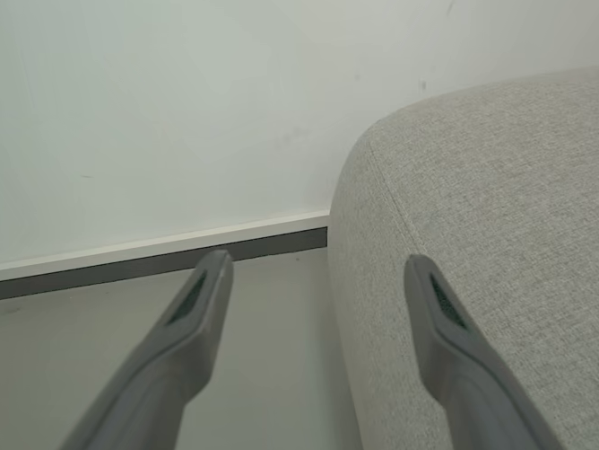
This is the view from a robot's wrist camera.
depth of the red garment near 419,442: Can't see any red garment.
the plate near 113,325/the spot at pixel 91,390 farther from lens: Plate not visible.
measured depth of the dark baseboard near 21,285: 72 centimetres.
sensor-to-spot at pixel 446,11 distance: 53 centimetres.
